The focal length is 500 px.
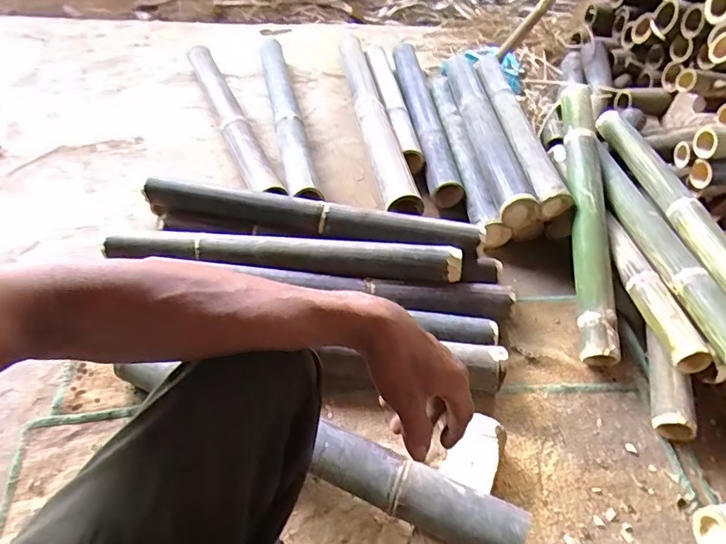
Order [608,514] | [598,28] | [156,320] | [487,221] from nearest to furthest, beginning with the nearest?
[156,320], [608,514], [487,221], [598,28]

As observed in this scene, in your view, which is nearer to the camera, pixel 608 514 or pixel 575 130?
pixel 608 514

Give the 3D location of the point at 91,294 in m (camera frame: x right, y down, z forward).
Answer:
(-0.181, 0.015, 0.329)

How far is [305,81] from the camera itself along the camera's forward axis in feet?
4.633

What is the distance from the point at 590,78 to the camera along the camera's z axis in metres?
1.463

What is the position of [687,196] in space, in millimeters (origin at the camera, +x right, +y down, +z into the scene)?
(600, -139, 955)

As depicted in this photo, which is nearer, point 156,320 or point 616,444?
point 156,320

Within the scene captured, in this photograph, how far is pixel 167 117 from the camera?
1.249 m

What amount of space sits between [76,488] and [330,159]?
993 mm

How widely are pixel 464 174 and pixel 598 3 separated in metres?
0.852

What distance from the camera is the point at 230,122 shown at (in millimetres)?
1176

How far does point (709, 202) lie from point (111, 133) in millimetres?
1391

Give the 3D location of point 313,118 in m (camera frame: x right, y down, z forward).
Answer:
(-0.130, -0.401, 1.314)

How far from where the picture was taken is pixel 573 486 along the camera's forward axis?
74.2cm

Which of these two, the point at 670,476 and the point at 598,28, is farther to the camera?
the point at 598,28

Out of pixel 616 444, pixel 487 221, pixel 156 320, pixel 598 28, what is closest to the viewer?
pixel 156 320

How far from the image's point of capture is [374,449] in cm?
66.1

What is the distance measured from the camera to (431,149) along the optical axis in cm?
118.8

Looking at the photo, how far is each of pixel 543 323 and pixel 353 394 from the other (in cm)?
38.6

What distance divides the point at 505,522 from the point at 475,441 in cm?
14.5

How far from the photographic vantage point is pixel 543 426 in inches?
31.41

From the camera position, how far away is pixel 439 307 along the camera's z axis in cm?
88.0

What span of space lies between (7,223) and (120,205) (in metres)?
0.227
